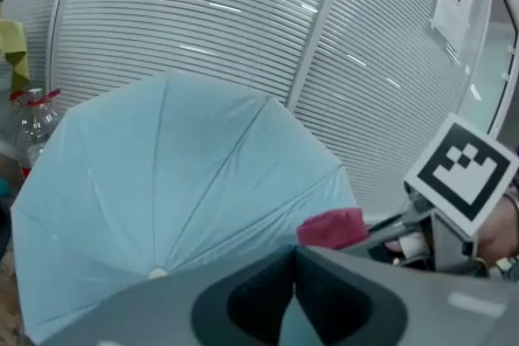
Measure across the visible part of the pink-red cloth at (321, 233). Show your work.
Real span ≈ 7.8 cm
Endpoints: (298, 241), (363, 220)
Span in pixels = √((363 − 298)² + (241 − 220)²) = 68 px
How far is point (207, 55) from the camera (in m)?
0.572
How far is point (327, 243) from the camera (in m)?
0.178
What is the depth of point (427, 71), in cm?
80.7
